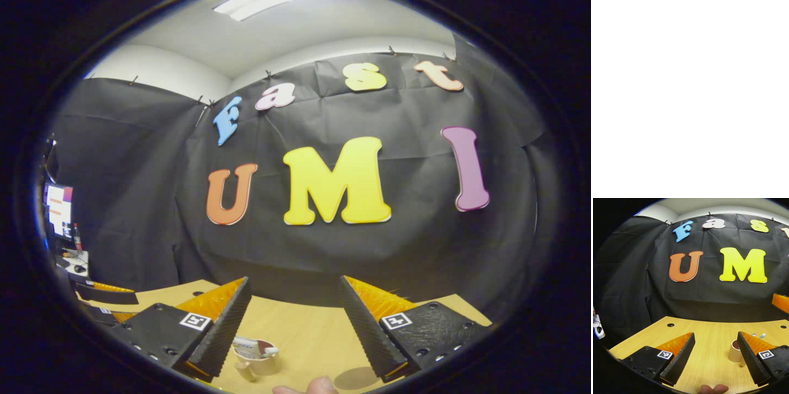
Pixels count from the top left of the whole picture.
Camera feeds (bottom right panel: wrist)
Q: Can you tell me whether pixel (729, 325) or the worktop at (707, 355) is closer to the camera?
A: The nearer one is the worktop at (707, 355).
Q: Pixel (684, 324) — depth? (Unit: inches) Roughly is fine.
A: It's 22 in away.
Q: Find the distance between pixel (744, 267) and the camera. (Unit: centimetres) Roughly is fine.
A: I'd estimate 47 cm.
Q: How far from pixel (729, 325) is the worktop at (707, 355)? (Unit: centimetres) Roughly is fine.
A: It's about 32 cm.
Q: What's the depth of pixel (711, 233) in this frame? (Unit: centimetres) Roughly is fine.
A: Somewhere near 54 cm.
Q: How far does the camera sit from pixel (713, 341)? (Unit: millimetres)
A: Roughly 352 mm.
